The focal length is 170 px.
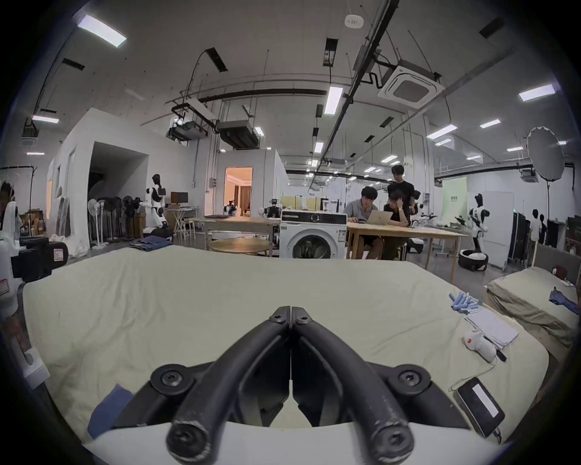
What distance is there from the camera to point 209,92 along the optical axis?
140.22 inches

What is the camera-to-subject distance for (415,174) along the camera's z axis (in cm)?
508.6

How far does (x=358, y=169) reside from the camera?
7.95 m

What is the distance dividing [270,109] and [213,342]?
780.7cm

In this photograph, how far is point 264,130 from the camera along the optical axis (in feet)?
25.38

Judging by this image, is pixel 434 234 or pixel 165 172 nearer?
pixel 434 234

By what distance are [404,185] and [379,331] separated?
255.9 cm

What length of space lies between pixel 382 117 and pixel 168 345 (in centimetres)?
854.1

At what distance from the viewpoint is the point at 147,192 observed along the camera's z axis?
2.75 metres

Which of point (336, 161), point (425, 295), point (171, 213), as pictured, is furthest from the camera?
point (336, 161)

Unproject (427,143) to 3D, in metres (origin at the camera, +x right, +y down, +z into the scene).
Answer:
(5.395, -3.492, 4.735)

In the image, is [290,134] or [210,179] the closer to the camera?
[210,179]

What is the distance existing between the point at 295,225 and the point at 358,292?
0.95 m

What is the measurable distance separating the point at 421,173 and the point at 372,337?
23.277 feet

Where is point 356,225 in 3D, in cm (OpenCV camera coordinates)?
(63.8, -6.6, 159.0)

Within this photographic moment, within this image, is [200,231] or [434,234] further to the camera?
[200,231]

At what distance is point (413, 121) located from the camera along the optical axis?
4.66 m

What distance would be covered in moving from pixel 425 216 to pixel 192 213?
689.0 centimetres

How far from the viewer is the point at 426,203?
4967mm

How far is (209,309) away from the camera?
1.403ft

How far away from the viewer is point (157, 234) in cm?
293.4

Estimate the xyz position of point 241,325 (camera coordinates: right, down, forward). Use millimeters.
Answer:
(-124, 234, 380)

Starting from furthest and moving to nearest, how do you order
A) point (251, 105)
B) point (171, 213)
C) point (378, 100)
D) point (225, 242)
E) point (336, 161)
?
point (336, 161) > point (251, 105) > point (378, 100) > point (171, 213) > point (225, 242)
